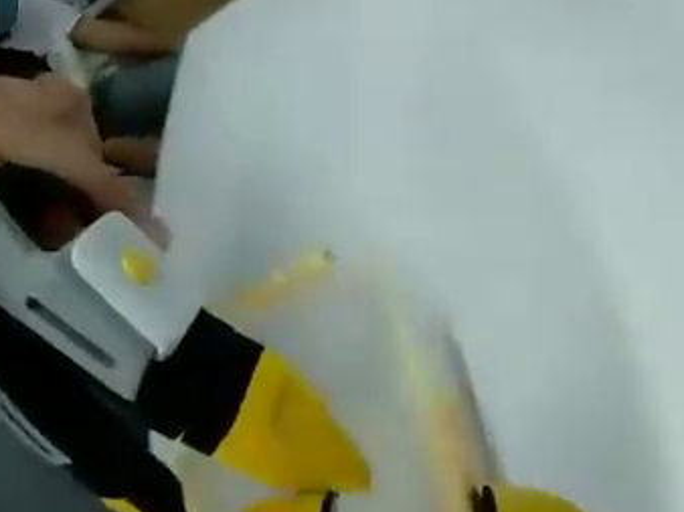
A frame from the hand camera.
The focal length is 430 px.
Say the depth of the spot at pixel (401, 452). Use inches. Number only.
7.4
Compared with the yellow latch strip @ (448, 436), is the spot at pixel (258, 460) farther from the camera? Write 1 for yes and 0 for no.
0
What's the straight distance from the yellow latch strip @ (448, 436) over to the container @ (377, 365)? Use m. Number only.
0.052
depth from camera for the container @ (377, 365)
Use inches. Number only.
8.4
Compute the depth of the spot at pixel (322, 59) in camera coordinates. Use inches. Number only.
13.3
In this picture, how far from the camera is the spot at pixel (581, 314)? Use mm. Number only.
172
